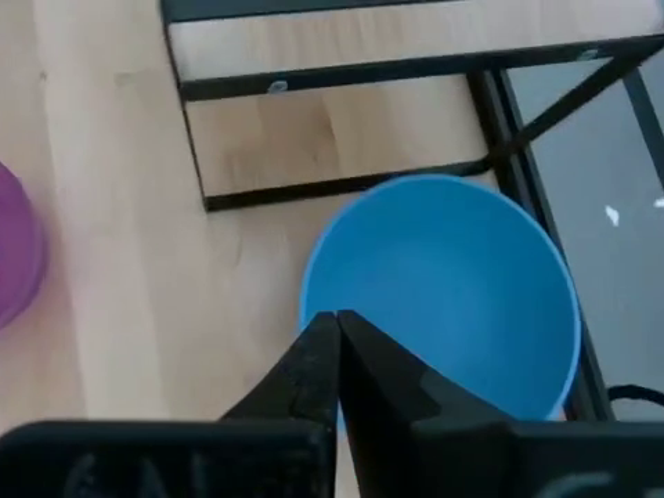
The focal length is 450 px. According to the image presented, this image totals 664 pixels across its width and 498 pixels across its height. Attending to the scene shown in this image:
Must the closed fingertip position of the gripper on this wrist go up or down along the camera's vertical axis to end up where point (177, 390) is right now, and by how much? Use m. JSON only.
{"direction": "down", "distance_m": 0.066}

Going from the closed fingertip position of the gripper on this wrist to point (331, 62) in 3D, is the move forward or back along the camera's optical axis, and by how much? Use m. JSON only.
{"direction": "forward", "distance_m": 0.049}

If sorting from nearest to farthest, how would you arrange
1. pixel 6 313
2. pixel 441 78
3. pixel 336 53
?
pixel 336 53
pixel 6 313
pixel 441 78

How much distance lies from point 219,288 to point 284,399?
22.4cm

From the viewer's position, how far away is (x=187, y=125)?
0.294 metres

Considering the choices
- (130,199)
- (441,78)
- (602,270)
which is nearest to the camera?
(130,199)

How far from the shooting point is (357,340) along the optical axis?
0.284 ft

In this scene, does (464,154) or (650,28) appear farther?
(464,154)

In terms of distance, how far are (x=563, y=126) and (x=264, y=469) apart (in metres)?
1.607

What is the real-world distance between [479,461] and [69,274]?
0.279 meters

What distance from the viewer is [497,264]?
0.277 m

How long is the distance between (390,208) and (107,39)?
227 millimetres

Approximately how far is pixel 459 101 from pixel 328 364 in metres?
0.309

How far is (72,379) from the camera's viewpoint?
0.248m

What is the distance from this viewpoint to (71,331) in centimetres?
25.3

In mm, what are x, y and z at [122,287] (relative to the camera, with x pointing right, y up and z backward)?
(-130, -24, -265)

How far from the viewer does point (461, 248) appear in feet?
0.931

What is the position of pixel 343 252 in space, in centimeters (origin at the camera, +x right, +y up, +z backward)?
(0.6, -0.2, -26.3)

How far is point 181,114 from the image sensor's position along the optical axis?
29.5 centimetres

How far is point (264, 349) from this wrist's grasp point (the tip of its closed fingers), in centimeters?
17.7

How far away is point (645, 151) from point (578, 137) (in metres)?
0.225

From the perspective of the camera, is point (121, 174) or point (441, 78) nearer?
point (121, 174)

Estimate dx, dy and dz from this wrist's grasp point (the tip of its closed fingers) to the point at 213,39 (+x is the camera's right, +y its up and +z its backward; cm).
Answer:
(-4.1, 9.2, -4.2)

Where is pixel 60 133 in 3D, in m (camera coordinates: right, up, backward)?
(-0.177, 0.075, -0.275)

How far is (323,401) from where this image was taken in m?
0.063

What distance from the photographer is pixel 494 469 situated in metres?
0.040

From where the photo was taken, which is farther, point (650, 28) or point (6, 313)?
point (6, 313)
